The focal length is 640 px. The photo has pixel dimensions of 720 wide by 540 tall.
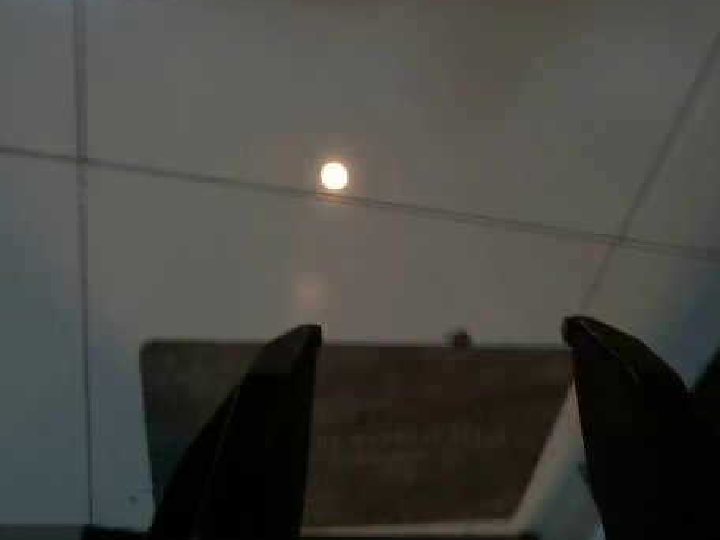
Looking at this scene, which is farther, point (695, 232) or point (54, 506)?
point (54, 506)

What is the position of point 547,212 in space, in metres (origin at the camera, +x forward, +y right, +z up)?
(0.662, 0.198, 0.061)

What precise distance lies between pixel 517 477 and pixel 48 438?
618 millimetres

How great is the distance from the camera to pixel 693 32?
57.2 cm

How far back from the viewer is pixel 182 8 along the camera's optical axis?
514mm

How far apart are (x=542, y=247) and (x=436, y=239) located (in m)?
0.121

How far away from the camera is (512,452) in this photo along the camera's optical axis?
87.4 cm

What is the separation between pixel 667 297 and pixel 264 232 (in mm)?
488

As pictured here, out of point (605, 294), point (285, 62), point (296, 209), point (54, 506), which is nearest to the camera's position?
point (285, 62)

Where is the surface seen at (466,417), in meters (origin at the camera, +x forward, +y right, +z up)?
(0.828, 0.140, -0.190)

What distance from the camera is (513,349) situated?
30.23 inches

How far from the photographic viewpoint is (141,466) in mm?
839

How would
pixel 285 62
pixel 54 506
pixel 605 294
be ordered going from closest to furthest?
pixel 285 62 → pixel 605 294 → pixel 54 506

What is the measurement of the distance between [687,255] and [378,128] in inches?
16.27

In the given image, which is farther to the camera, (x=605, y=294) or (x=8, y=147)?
(x=605, y=294)

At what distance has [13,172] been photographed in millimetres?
591

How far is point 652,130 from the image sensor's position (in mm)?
631

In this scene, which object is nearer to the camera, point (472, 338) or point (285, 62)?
point (285, 62)

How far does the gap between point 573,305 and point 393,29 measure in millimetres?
393

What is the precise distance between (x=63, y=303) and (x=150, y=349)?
10.2 centimetres

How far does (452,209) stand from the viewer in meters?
0.643

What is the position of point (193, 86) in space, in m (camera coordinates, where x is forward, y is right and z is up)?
(0.555, -0.143, 0.160)

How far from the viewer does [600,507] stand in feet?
0.304
